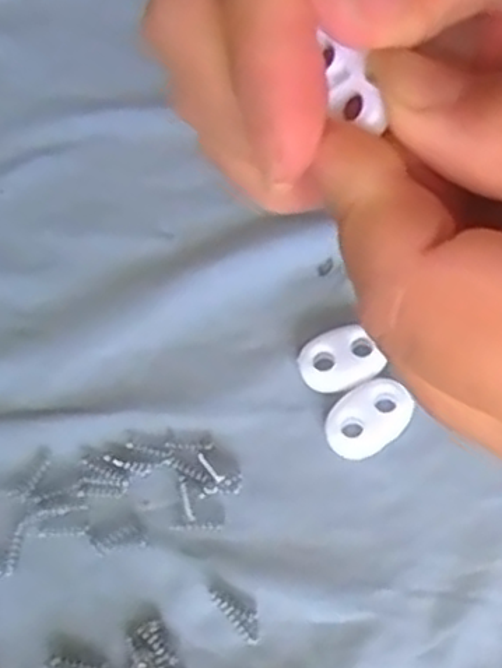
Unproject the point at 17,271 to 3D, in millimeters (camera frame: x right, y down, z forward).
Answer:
(-63, -17, 248)

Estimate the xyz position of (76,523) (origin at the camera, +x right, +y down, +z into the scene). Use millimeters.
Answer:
(-40, 44, 212)

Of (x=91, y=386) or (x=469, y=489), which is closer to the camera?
(x=469, y=489)

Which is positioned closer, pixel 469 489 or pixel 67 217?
pixel 469 489

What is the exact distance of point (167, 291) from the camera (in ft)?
0.768

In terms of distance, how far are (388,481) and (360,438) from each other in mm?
12

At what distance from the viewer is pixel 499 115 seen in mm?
131

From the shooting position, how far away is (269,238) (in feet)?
0.777

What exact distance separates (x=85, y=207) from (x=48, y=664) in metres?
0.121

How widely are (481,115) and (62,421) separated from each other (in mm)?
135

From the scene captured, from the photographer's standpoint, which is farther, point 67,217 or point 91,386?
point 67,217

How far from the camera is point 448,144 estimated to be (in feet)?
0.445

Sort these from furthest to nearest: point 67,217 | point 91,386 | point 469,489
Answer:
1. point 67,217
2. point 91,386
3. point 469,489

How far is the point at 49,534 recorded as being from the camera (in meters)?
0.212

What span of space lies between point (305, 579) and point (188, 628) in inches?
1.10

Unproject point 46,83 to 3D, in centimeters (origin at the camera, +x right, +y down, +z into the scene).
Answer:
(-6.3, -7.8, 27.7)

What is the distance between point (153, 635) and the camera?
0.646ft

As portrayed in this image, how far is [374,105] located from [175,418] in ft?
0.340

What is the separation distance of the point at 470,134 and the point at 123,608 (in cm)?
13.1

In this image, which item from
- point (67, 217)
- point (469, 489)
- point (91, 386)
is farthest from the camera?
point (67, 217)

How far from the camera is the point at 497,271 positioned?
118 millimetres

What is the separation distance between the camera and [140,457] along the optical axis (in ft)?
0.710

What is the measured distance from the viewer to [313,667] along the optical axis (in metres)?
0.189
